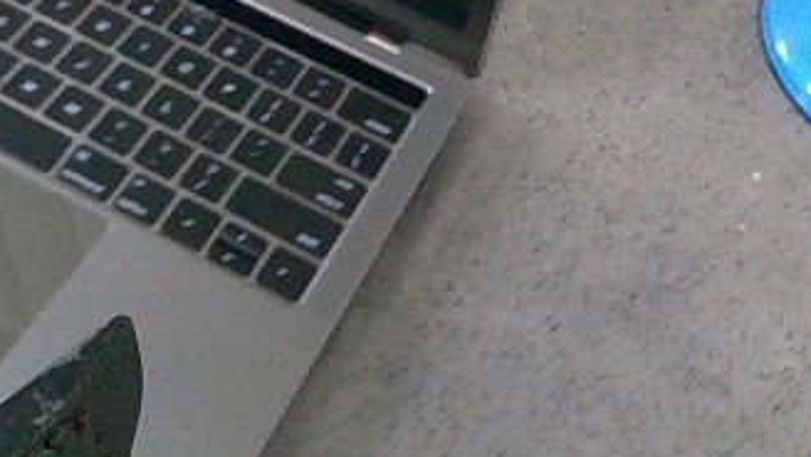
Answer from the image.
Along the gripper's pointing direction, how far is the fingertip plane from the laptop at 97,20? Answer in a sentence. Along the gripper's pointing direction, the laptop at 97,20 lies ahead of the fingertips by 271 millimetres.
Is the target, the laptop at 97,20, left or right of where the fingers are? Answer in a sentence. Relative to the gripper, the laptop at 97,20 is on the left.
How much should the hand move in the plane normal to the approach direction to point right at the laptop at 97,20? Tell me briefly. It's 144 millimetres to the left and 85 millimetres down.
